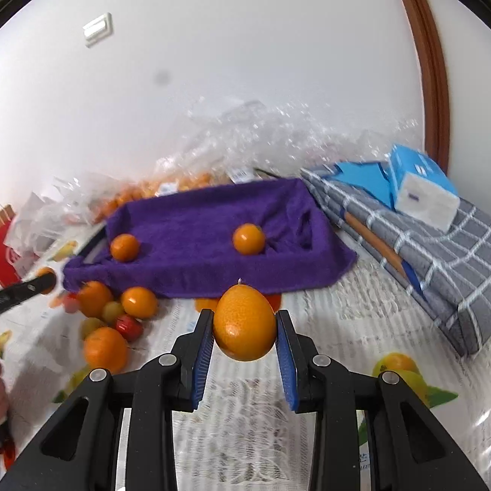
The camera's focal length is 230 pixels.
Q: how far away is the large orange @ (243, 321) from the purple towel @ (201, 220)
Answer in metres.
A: Looks like 0.272 m.
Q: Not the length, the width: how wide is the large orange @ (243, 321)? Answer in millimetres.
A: About 29 mm across.
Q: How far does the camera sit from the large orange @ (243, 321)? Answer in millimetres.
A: Approximately 99 mm.
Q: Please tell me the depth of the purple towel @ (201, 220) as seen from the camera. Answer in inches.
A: Its depth is about 13.8 in.
